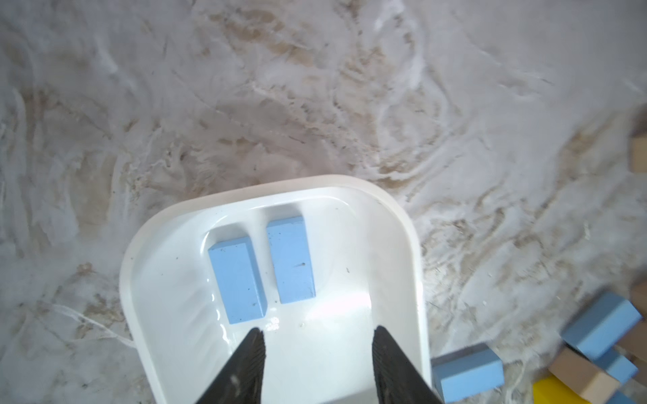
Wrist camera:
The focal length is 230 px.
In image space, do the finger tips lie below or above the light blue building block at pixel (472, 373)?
Above.
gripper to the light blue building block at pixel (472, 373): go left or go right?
Right.
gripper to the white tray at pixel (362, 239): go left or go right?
Right.
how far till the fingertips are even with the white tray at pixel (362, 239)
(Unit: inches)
3.7 inches.
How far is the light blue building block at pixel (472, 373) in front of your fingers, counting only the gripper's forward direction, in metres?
0.061 metres.
